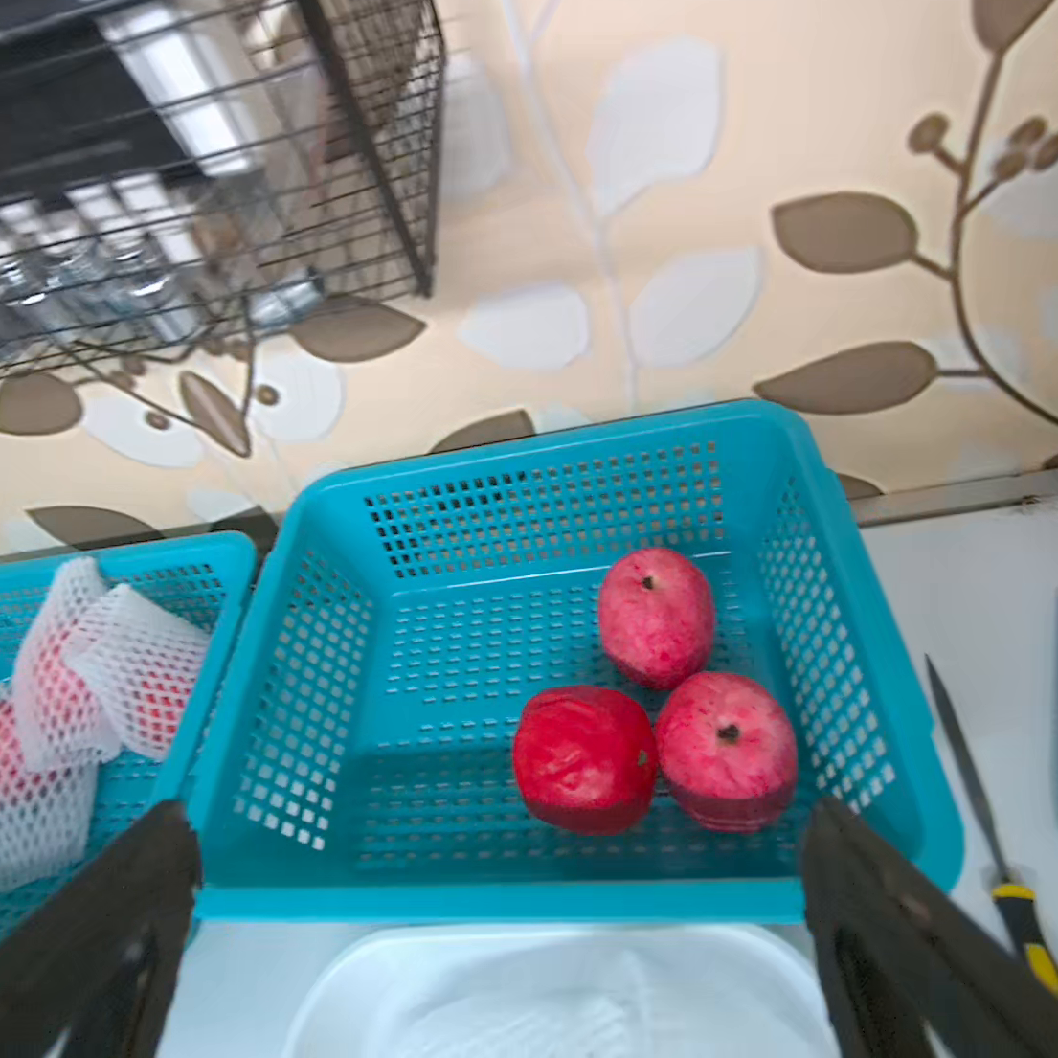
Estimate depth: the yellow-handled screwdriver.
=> 0.296 meters
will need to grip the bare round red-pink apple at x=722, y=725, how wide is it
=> 0.065 meters
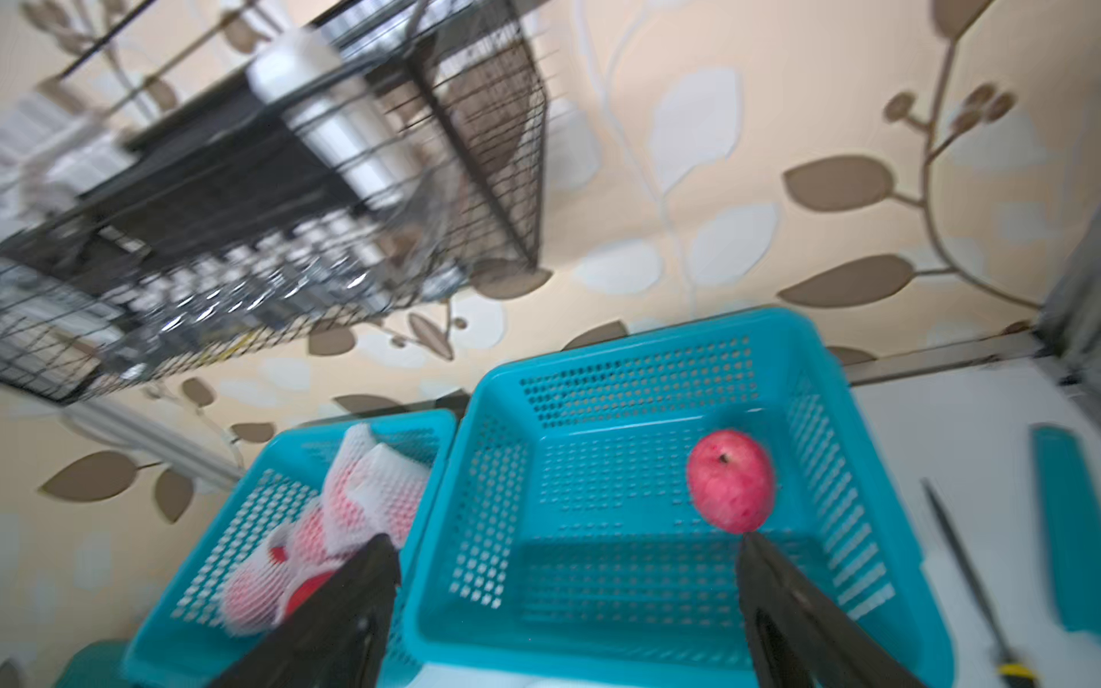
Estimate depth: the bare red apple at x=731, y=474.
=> 0.306 meters
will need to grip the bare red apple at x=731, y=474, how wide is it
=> 0.066 meters
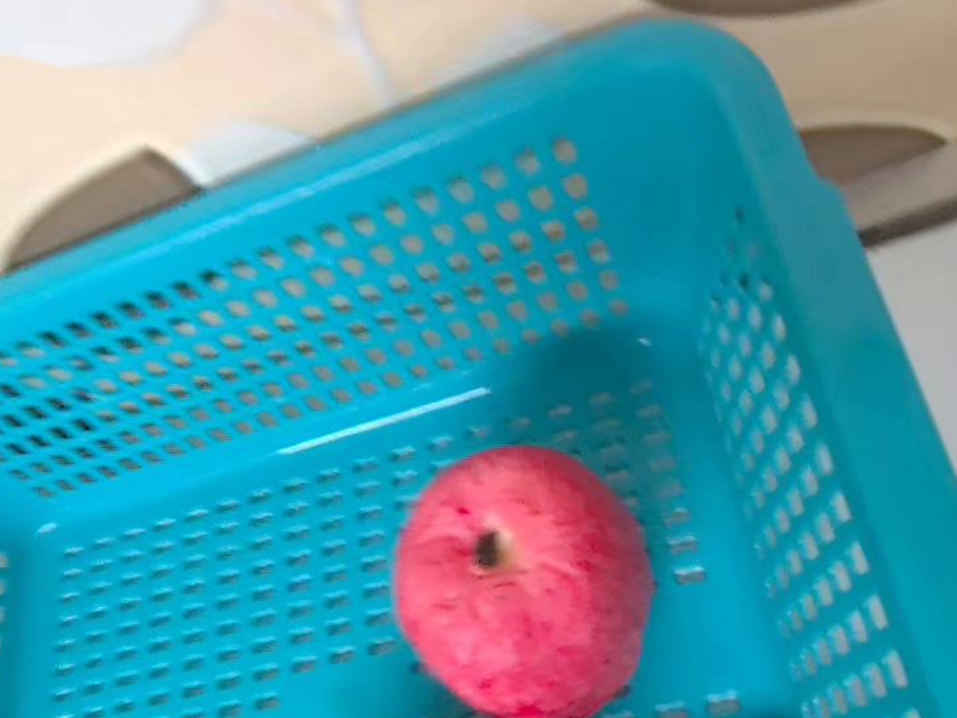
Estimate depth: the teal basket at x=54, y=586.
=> 0.364 meters
